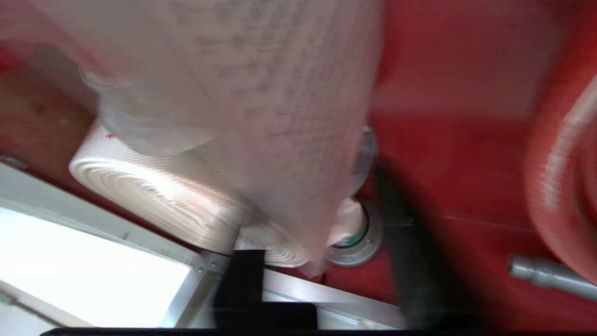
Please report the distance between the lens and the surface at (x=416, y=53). It's 20 cm away.
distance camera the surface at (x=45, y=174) It's roughly 26 cm from the lens.
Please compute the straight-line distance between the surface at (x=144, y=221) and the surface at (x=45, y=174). Roughly 12 cm.
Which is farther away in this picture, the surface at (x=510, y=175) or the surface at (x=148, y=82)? I think the surface at (x=510, y=175).
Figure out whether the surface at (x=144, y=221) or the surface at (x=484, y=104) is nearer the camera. The surface at (x=484, y=104) is nearer.
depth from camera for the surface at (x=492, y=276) 39 cm or so.
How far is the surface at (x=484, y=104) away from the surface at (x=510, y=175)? ~12 cm
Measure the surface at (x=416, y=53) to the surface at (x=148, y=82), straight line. About 16 cm apart.
